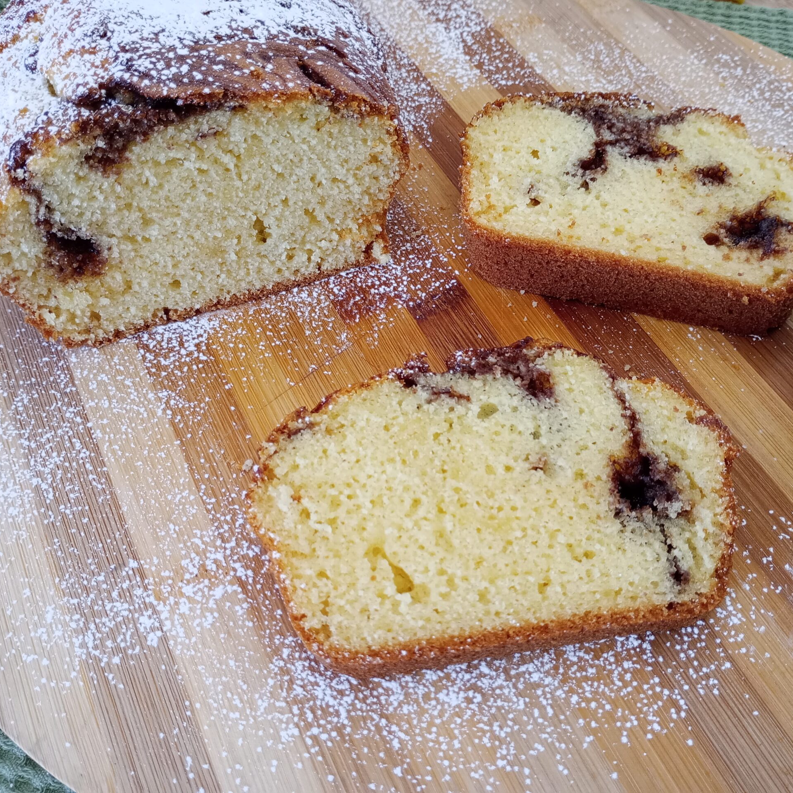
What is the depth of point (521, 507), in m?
0.191
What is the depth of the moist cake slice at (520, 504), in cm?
19.9
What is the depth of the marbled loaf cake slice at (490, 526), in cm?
19.9
